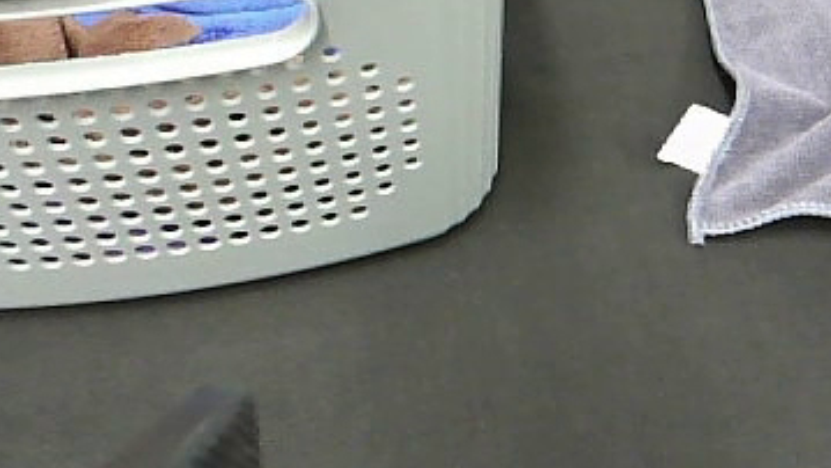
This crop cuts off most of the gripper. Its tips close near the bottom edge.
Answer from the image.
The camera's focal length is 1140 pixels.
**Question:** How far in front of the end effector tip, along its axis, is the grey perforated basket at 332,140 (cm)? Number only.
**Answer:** 25.3

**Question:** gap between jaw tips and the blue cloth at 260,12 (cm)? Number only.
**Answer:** 30.6

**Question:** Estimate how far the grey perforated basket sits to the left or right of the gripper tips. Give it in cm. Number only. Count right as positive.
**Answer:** -6.8

